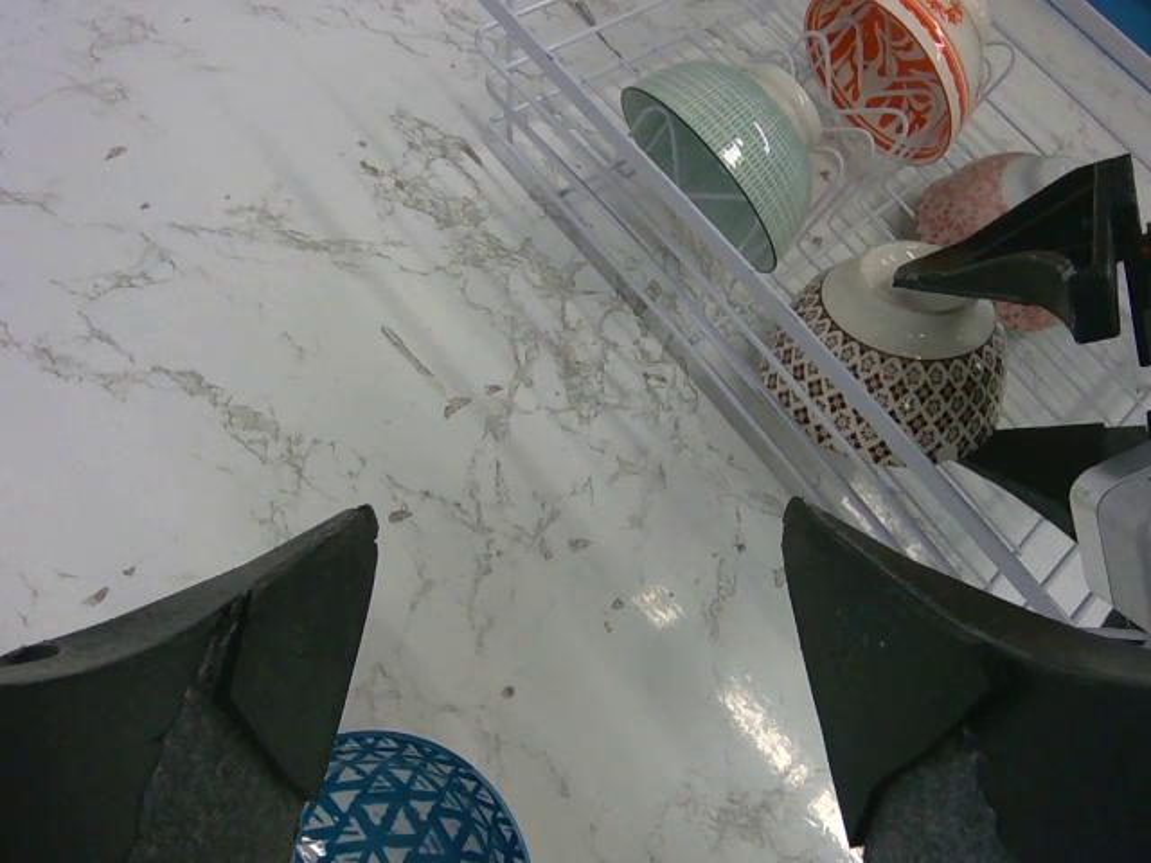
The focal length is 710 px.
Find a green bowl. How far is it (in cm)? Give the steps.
Pixel: (720, 153)
Edges: (673, 66), (808, 211)
Span in pixels = sqrt((808 - 673)^2 + (211 - 66)^2) = 198 px
Actual span ≈ 8.7 cm
Depth = focal length * actual span / span in pixels = 710 * 8.7 / 198 = 31.2 cm
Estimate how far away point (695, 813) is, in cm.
30.5
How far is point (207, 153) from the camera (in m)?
0.38
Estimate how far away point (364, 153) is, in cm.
39.8
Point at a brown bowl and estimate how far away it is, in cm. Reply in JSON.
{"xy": [891, 371], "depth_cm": 30.5}
